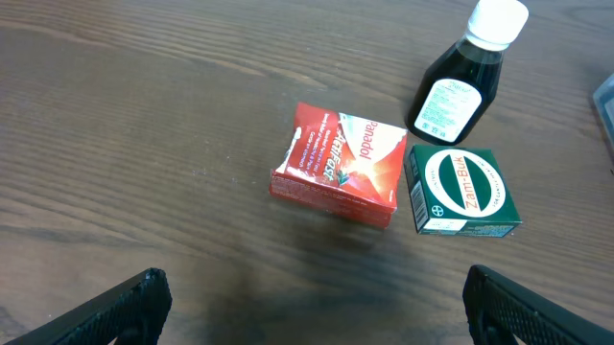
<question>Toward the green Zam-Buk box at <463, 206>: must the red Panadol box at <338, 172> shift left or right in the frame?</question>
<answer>right</answer>
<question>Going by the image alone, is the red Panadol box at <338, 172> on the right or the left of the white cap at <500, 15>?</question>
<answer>left</answer>
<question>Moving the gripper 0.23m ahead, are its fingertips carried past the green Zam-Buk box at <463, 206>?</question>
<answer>yes</answer>
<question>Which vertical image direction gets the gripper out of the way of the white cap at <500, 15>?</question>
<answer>down</answer>
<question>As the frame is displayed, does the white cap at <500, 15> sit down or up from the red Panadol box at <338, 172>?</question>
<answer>up</answer>
